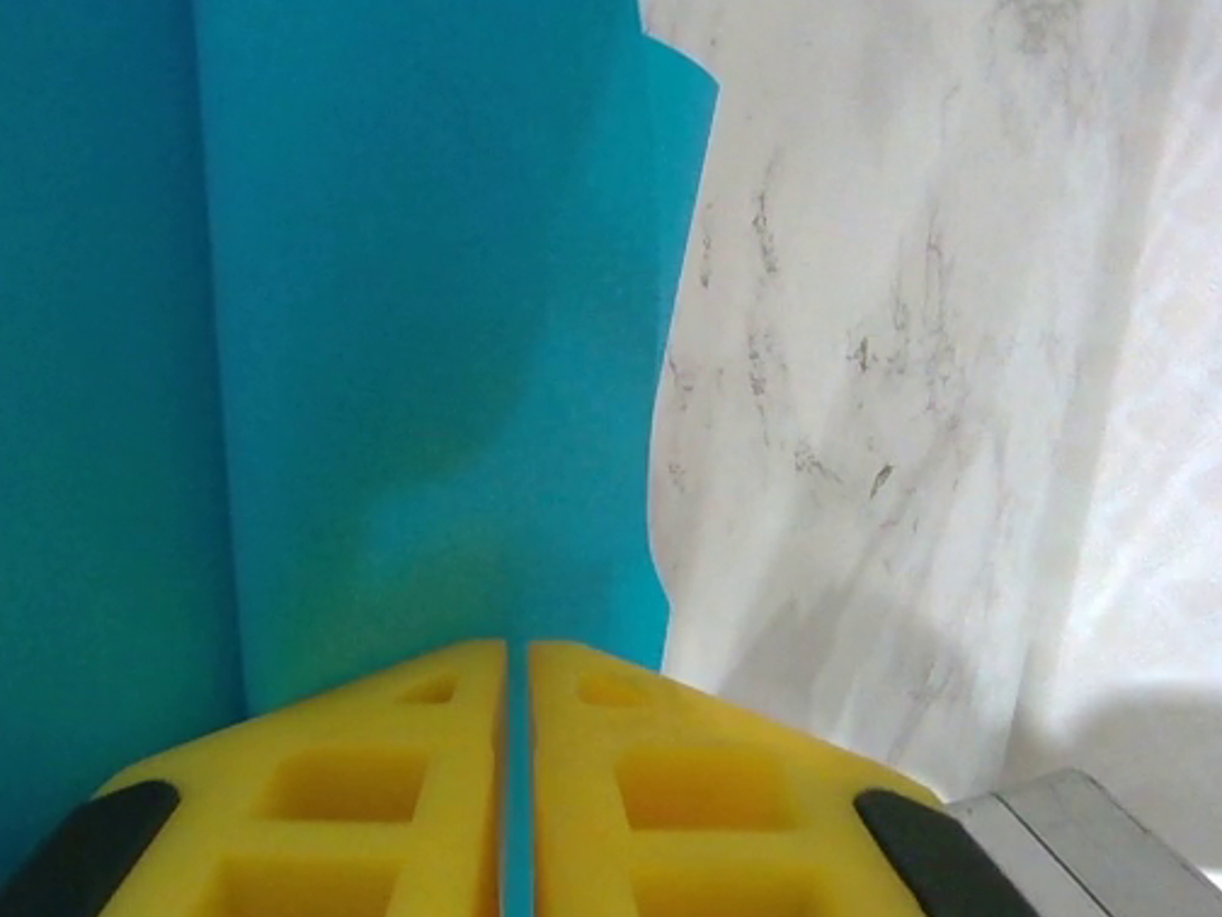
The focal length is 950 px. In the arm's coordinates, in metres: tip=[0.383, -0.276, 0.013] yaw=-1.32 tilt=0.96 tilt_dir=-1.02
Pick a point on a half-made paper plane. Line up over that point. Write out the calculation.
Half-made paper plane: pixel (425, 253)
Where the gripper would land: (457, 665)
Error right in the image ≈ -0.007 m
Error up in the image ≈ 0.043 m
Image right, in the arm's axes = (cos(yaw), sin(yaw)) = (cos(-1.32), sin(-1.32)) = (0.248, -0.969)
Image up, in the arm's axes = (-sin(yaw), cos(yaw)) = (0.969, 0.248)
Move = error right × image right + error up × image up = -0.007 × (0.248, -0.969) + 0.043 × (0.969, 0.248) = (0.040, 0.017) m
Target = tip + move = (0.383, -0.276) + (0.040, 0.017) = (0.423, -0.259) m
Length of the move = √(0.040² + 0.017²) = 0.043 m
Lined up to begin with (within 0.02 m)? 0.043 ≥ 0.02, so no
